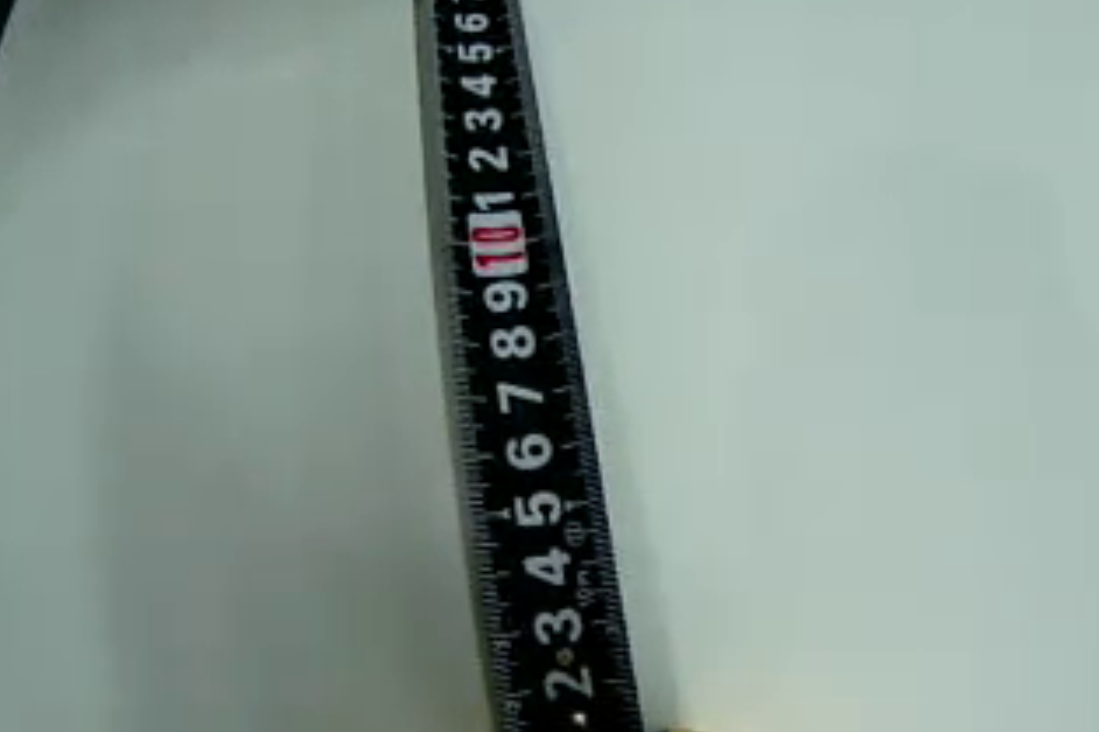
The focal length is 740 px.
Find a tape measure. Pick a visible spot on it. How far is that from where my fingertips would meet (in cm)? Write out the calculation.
Where the fingertips would meet: at (614, 730), depth ≈ 12.5 cm
Tape measure: at (537, 527), depth ≈ 12.1 cm
Ahead = object depth - fingertip depth = 12.1 - 12.5 = -0.4 cm
Right of the fingertips ≈ -1.3 cm
Down from the fingertips ≈ -3.9 cm
Total distance = √(ahead² + right² + down²) = √((-0.4)² + (-1.3)² + (-3.9)²) = 4.1 cm
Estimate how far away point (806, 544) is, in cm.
13.1
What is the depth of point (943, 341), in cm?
13.9
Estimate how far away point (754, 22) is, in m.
0.160
